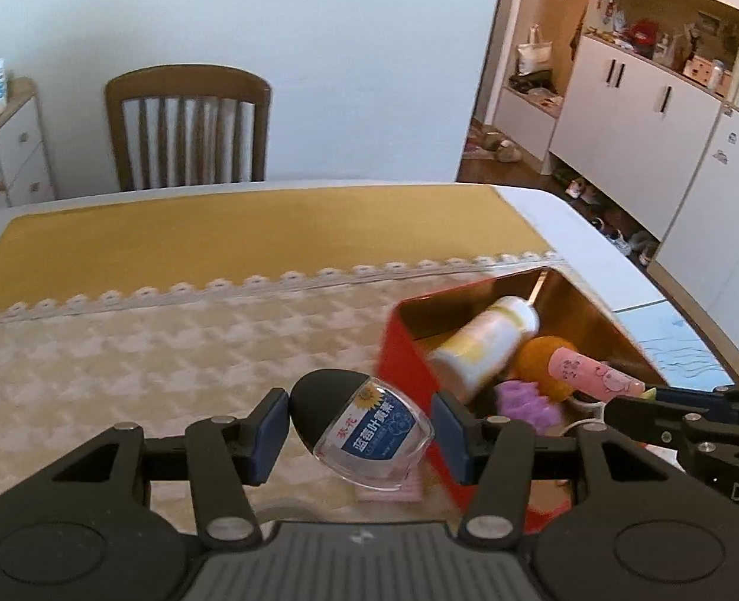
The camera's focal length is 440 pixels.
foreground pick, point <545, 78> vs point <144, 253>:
point <144, 253>
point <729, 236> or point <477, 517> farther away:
point <729, 236>
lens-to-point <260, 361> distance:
34 centimeters
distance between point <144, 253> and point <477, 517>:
43 centimeters
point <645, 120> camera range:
178 centimeters
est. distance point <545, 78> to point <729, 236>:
180 centimeters
